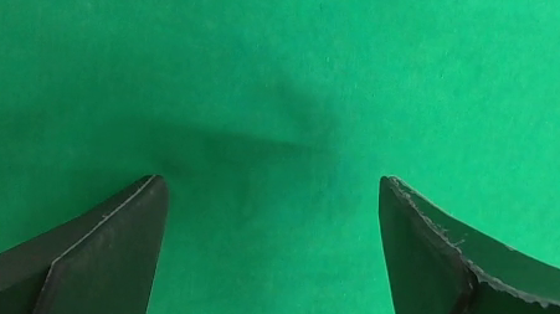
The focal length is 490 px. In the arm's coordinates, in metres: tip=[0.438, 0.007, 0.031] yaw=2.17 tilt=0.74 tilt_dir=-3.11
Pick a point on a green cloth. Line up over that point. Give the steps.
Green cloth: at (273, 8)
Where the gripper would land: (248, 166)
Offset right in the picture ≈ 0.009 m
Offset up in the picture ≈ 0.052 m
Picture right, in the arm's axes = (cos(yaw), sin(yaw)) = (cos(2.17), sin(2.17)) = (-0.564, 0.826)
Picture up, in the arm's axes = (-sin(yaw), cos(yaw)) = (-0.826, -0.564)
Move = offset right * picture right + offset up * picture up = 0.009 * (-0.564, 0.826) + 0.052 * (-0.826, -0.564) = (-0.048, -0.022) m
Target = tip + move = (0.438, 0.007) + (-0.048, -0.022) = (0.390, -0.015) m
Distance to move = sqrt((-0.048)^2 + (-0.022)^2) = 0.053 m
Already lined up (within 0.02 m)? 0.053 >= 0.02, so no
